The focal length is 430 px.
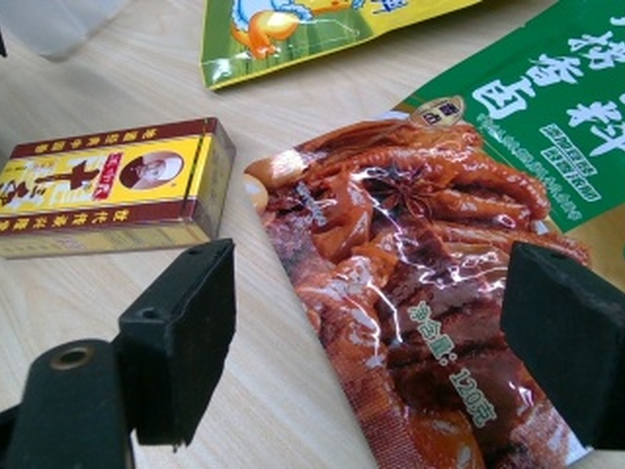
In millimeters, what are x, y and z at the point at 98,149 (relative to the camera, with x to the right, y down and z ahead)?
(-105, -42, 213)

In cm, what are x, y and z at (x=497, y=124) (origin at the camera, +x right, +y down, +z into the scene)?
(7.8, -4.7, 17.7)

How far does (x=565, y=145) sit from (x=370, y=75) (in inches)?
4.15

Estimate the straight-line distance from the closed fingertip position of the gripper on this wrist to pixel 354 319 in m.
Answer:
0.049

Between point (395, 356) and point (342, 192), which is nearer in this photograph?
point (395, 356)

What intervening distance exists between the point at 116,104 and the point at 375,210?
19.5cm

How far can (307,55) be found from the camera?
0.747ft

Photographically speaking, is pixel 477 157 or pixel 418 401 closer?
pixel 418 401

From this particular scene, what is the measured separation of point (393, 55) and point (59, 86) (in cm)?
23.1

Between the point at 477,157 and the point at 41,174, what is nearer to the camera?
the point at 477,157

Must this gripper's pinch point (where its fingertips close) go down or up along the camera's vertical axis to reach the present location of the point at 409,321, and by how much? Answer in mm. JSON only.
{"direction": "down", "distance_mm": 24}

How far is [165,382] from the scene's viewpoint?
6.6 cm

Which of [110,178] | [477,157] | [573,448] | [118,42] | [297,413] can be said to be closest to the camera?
[573,448]

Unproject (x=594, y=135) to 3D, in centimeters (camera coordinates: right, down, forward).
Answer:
(11.3, -3.9, 16.4)

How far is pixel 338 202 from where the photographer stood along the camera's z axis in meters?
0.177

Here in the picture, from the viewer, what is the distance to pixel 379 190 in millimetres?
174

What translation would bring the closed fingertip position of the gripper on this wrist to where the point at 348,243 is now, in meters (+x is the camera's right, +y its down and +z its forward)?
(0.001, -0.003, 0.056)

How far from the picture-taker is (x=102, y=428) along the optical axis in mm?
49

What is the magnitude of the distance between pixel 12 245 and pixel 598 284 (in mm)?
235

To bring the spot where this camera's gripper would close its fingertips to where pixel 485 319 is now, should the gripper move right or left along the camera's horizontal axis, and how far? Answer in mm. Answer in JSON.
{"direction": "right", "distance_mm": 45}

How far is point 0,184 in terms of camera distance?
220mm

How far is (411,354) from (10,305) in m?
0.192

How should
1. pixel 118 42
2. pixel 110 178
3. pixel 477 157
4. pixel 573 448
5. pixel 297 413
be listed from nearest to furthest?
1. pixel 573 448
2. pixel 297 413
3. pixel 477 157
4. pixel 110 178
5. pixel 118 42

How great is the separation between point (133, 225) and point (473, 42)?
191 mm

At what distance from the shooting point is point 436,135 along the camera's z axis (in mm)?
181

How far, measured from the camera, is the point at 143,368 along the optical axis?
0.218 ft

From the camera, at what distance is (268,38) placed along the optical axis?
0.771ft
